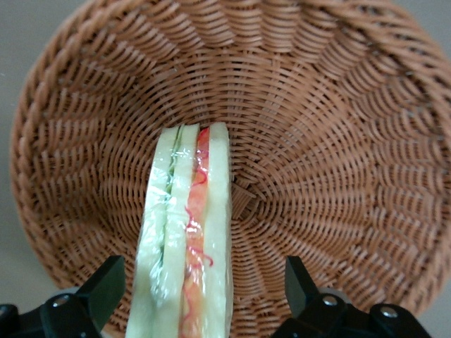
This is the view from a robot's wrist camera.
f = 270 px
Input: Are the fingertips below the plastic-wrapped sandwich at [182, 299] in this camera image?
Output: No.
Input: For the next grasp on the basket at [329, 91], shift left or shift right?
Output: Right.
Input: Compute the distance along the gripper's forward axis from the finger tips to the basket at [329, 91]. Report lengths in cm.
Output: 3.6 centimetres.
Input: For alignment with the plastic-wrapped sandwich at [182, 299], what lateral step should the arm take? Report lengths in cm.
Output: Left: 1.1 centimetres.
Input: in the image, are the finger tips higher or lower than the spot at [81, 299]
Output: Higher.
